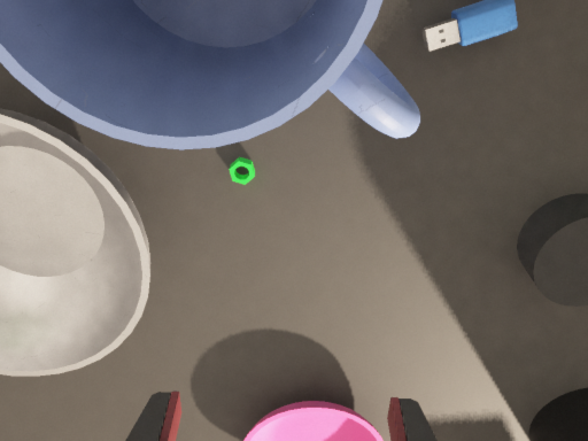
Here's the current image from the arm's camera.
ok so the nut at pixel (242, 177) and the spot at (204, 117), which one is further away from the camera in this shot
The nut at pixel (242, 177)
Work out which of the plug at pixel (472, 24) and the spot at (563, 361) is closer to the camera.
The plug at pixel (472, 24)
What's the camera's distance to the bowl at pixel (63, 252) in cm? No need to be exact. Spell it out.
Twenty-six centimetres
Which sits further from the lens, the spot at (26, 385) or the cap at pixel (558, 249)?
The spot at (26, 385)
